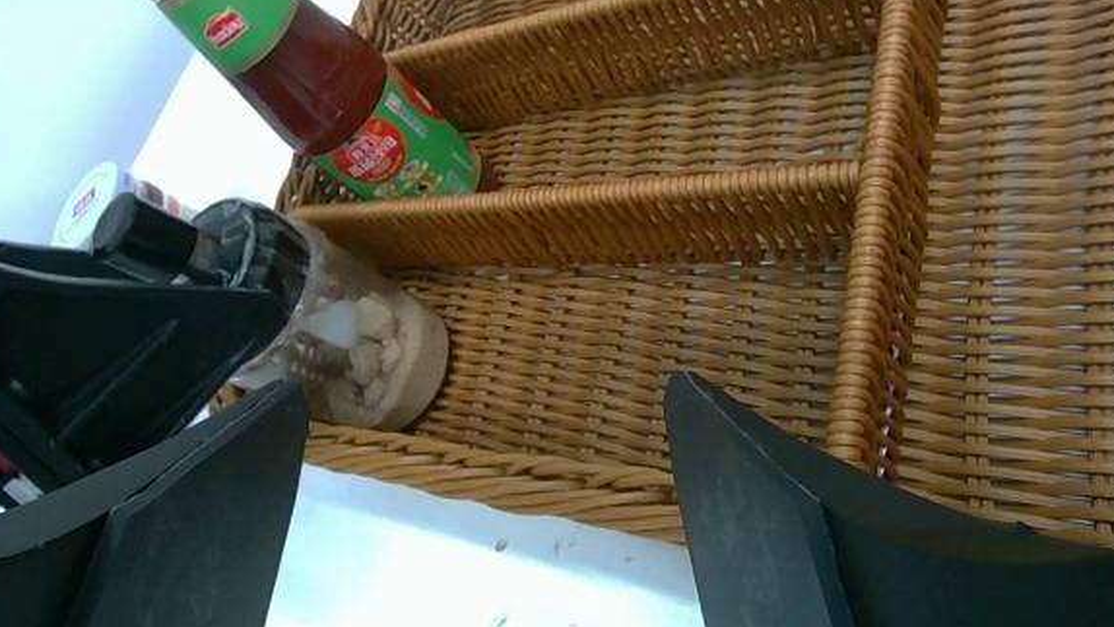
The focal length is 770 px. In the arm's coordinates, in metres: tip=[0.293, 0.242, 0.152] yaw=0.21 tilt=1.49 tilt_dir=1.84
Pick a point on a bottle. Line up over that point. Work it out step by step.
Bottle: pixel (303, 65)
Spot straight below the gripper: (651, 493)
Error right in the picture: about -0.085 m
Error up in the picture: about 0.159 m
Picture right, in the arm's axes = (cos(yaw), sin(yaw)) = (cos(0.21), sin(0.21)) = (0.978, 0.208)
Picture up, in the arm's axes = (-sin(yaw), cos(yaw)) = (-0.208, 0.978)
Move = error right * picture right + error up * picture up = -0.085 * (0.978, 0.208) + 0.159 * (-0.208, 0.978) = (-0.116, 0.138) m
New position = tip + move = (0.293, 0.242) + (-0.116, 0.138) = (0.177, 0.380) m
Distance to move = sqrt((-0.116)^2 + 0.138^2) = 0.180 m
Lined up to begin with (within 0.02 m)? 0.180 >= 0.02, so no
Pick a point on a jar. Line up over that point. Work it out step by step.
Jar: pixel (342, 336)
Spot straight below the gripper: (651, 493)
Error right in the picture: about -0.109 m
Error up in the picture: about 0.078 m
Picture right, in the arm's axes = (cos(yaw), sin(yaw)) = (cos(0.21), sin(0.21)) = (0.978, 0.208)
Picture up, in the arm's axes = (-sin(yaw), cos(yaw)) = (-0.208, 0.978)
Move = error right * picture right + error up * picture up = -0.109 * (0.978, 0.208) + 0.078 * (-0.208, 0.978) = (-0.123, 0.054) m
New position = tip + move = (0.293, 0.242) + (-0.123, 0.054) = (0.170, 0.296) m
Distance to move = sqrt((-0.123)^2 + 0.054^2) = 0.134 m
Lined up to begin with (within 0.02 m)? 0.134 >= 0.02, so no
